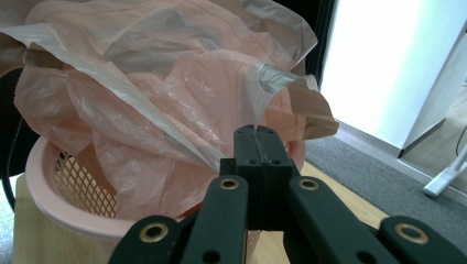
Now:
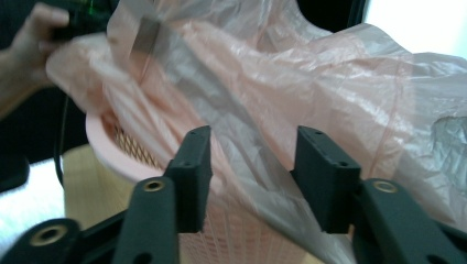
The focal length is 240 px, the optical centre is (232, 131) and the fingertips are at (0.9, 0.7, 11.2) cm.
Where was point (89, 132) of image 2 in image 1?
[28, 172]
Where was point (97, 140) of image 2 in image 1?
[34, 183]
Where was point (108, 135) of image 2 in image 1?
[45, 176]
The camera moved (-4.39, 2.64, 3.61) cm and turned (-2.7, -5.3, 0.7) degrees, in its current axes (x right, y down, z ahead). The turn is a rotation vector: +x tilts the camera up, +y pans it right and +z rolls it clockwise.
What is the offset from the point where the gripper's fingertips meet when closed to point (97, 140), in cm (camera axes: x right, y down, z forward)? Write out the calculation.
In image 1: (34, 183)
Lens distortion: small
Corrected for the turn = (34, 183) rotated by (2.7, 5.3, -0.7) degrees = (71, 170)
Shift in y = 170 - 140 = 30 px
Pixels from centre = 170 - 131 = 39 px
Depth = (focal length * move down - pixels from centre * move ahead) / shift = (240 * 2.64 - 39 * 3.61) / 30 = (633.6 - 140.79) / 30 = 492.81 / 30 = 16.4 cm
Right of the camera = (x - centre x) * depth / focal length = (97 - 232) * 16.4 / 240 = -9.2 cm
Down from the camera = (y - centre y) * depth / focal length = (140 - 131) * 16.4 / 240 = 0.6 cm
From the fingertips = (right, down, depth) - fingertips = (-9.2, 0.6, 16.4) - (0.9, 0.7, 11.2) = (-10.1, -0.1, 5.2) cm
Would the fingertips close on that exact spot? no
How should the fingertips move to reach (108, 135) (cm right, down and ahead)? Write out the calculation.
In image 1: (45, 176)
Lens distortion: small
Corrected for the turn = (45, 176) rotated by (2.7, 5.3, -0.7) degrees = (80, 164)
Shift in y = 164 - 135 = 29 px
Pixels from centre = 164 - 131 = 33 px
Depth = (focal length * move down - pixels from centre * move ahead) / shift = (240 * 2.64 - 33 * 3.61) / 29 = (633.6 - 119.13) / 29 = 514.47 / 29 = 17.7 cm
Right of the camera = (x - centre x) * depth / focal length = (108 - 232) * 17.7 / 240 = -9.1 cm
Down from the camera = (y - centre y) * depth / focal length = (135 - 131) * 17.7 / 240 = 0.3 cm
From the fingertips = (right, down, depth) - fingertips = (-9.1, 0.3, 17.7) - (0.9, 0.7, 11.2) = (-10.0, -0.4, 6.5) cm
Would the fingertips close on that exact spot? no
